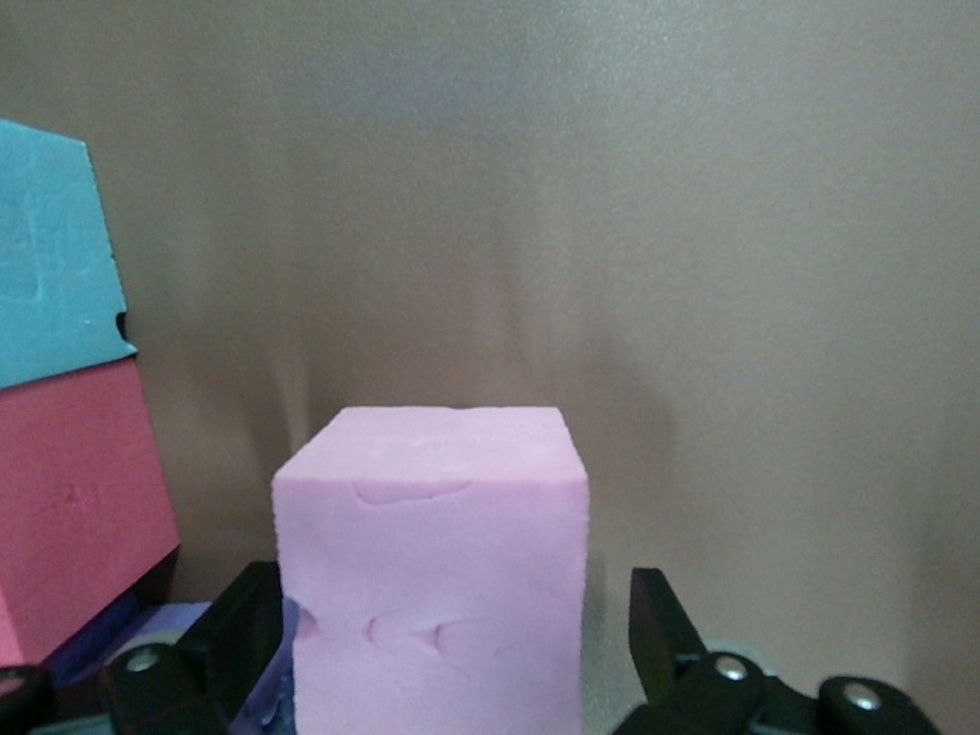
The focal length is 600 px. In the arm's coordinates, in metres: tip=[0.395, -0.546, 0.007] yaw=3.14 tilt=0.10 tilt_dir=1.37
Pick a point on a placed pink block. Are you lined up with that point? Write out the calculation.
Placed pink block: pixel (434, 524)
Spot straight below the gripper: (457, 598)
Error right in the picture ≈ 0.001 m
Error up in the picture ≈ 0.044 m
Picture right, in the arm's axes = (cos(yaw), sin(yaw)) = (cos(3.14), sin(3.14)) = (-1.000, 0.002)
Picture up, in the arm's axes = (-sin(yaw), cos(yaw)) = (-0.002, -1.000)
Move = error right × picture right + error up × picture up = 0.001 × (-1.000, 0.002) + 0.044 × (-0.002, -1.000) = (-0.001, -0.044) m
Goal = tip + move = (0.395, -0.546) + (-0.001, -0.044) = (0.394, -0.590) m
Distance to move = √((-0.001)² + (-0.044)²) = 0.044 m
Lined up (within 0.02 m)? 0.044 ≥ 0.02, so no
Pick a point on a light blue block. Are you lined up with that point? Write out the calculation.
Light blue block: pixel (63, 299)
Spot straight below the gripper: (457, 598)
Error right in the picture ≈ -0.094 m
Error up in the picture ≈ 0.085 m
Picture right, in the arm's axes = (cos(yaw), sin(yaw)) = (cos(3.14), sin(3.14)) = (-1.000, 0.002)
Picture up, in the arm's axes = (-sin(yaw), cos(yaw)) = (-0.002, -1.000)
Move = error right × picture right + error up × picture up = -0.094 × (-1.000, 0.002) + 0.085 × (-0.002, -1.000) = (0.094, -0.085) m
Goal = tip + move = (0.395, -0.546) + (0.094, -0.085) = (0.489, -0.631) m
Distance to move = √(0.094² + (-0.085)²) = 0.127 m
Lined up (within 0.02 m)? 0.127 ≥ 0.02, so no
